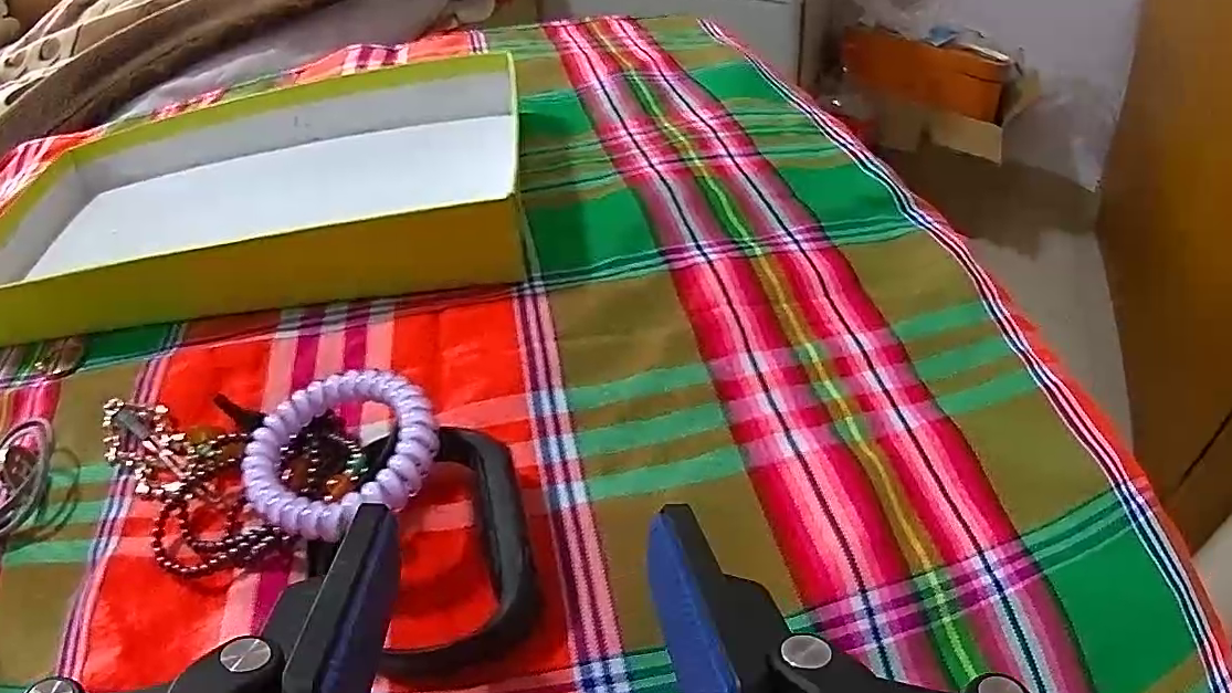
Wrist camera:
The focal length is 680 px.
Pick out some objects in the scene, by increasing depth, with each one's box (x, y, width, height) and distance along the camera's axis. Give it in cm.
1. black rubber band: [309, 426, 232, 255], 15.0 cm
2. purple spiral hair tie: [241, 369, 198, 173], 15.7 cm
3. orange box: [841, 27, 173, 95], 87.1 cm

